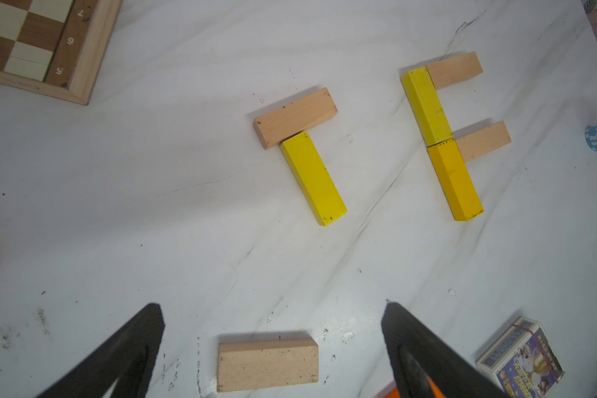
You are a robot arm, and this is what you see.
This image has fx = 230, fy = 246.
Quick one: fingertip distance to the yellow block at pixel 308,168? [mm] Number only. 156
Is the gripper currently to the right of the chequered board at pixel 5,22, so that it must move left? Yes
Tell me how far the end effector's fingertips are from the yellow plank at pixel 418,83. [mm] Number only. 301
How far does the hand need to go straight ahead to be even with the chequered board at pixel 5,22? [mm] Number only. 150
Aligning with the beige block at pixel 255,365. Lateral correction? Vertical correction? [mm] 16 left / 128 down
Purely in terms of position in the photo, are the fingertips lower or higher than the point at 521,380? Higher
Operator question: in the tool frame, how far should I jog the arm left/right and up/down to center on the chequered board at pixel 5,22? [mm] 207 left / 113 up
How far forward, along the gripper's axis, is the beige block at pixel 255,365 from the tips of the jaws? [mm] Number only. 49
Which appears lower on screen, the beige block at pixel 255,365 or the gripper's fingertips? The beige block at pixel 255,365
